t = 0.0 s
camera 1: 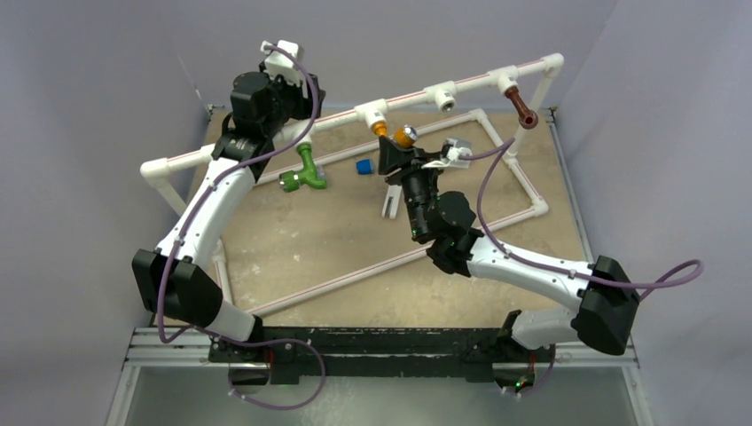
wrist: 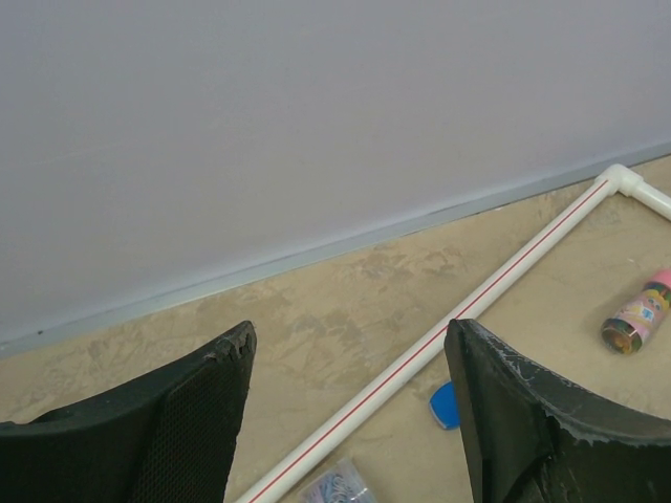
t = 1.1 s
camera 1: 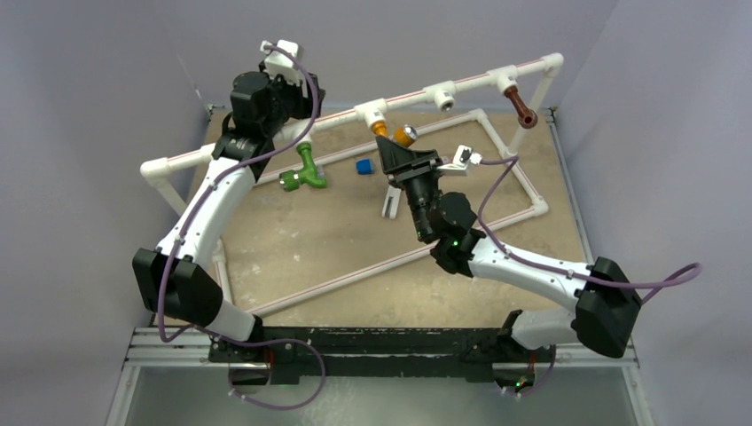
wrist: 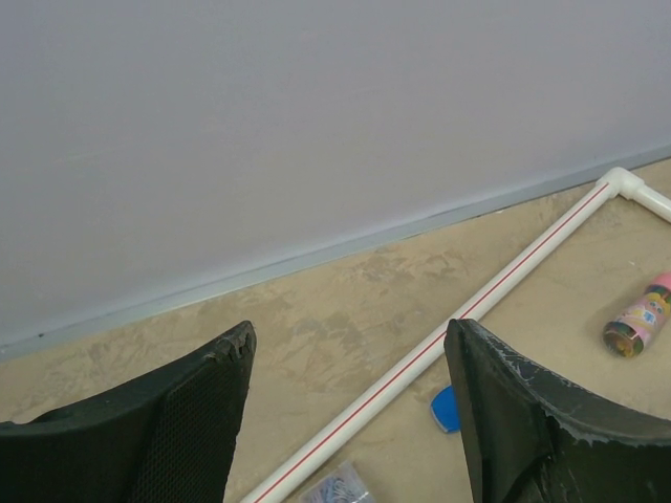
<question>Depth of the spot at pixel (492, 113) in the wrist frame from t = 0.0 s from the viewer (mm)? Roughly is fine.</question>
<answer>Approx. 530 mm.</answer>
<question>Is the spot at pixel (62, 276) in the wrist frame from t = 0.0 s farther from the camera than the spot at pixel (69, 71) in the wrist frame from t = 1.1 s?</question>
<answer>Yep.</answer>
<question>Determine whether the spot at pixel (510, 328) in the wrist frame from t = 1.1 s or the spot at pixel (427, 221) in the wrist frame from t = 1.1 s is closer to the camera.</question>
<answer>The spot at pixel (510, 328) in the wrist frame from t = 1.1 s.</answer>
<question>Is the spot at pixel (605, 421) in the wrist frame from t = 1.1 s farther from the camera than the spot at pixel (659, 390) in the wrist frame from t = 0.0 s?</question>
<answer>Nope.</answer>
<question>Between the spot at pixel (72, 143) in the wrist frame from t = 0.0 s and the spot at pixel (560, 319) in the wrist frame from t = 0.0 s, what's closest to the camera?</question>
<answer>The spot at pixel (72, 143) in the wrist frame from t = 0.0 s.</answer>
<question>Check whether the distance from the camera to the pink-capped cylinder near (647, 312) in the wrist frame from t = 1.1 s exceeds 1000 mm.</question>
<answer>Nope.</answer>
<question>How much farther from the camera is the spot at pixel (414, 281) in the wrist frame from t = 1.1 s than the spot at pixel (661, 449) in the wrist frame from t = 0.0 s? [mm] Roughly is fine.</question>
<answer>521 mm.</answer>
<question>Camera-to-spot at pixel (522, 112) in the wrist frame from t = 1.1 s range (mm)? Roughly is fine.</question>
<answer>Approx. 540 mm.</answer>
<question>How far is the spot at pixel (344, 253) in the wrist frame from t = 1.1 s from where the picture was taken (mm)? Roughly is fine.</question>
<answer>Approx. 598 mm.</answer>
